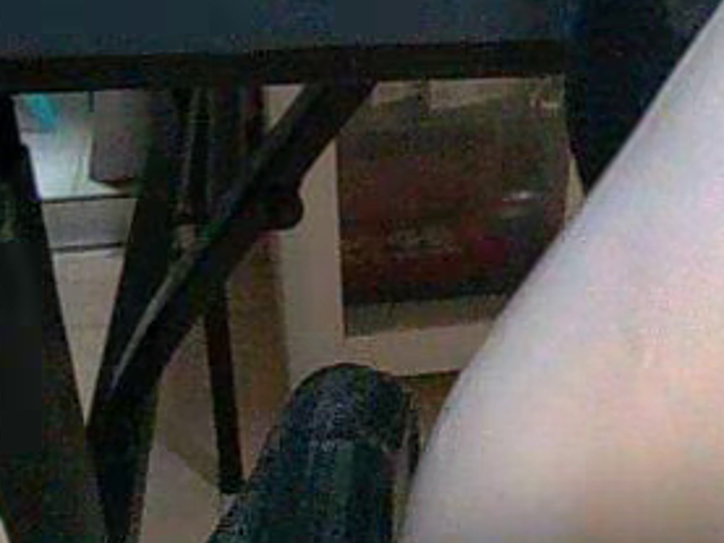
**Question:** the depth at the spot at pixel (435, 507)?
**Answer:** Estimated at 65 millimeters.

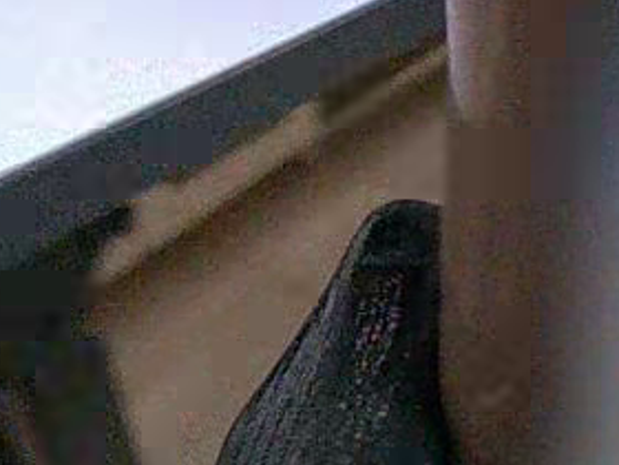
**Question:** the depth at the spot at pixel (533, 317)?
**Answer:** Estimated at 55 millimeters.

